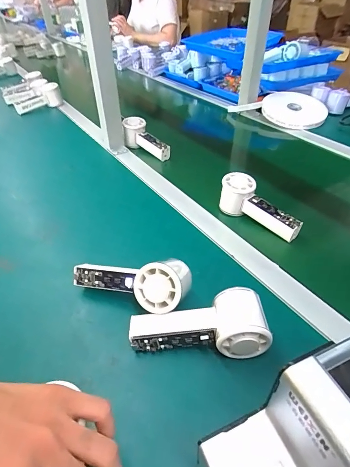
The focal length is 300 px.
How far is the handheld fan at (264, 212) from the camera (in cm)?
50.2
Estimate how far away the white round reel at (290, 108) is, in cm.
85.8
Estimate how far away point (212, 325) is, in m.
0.314
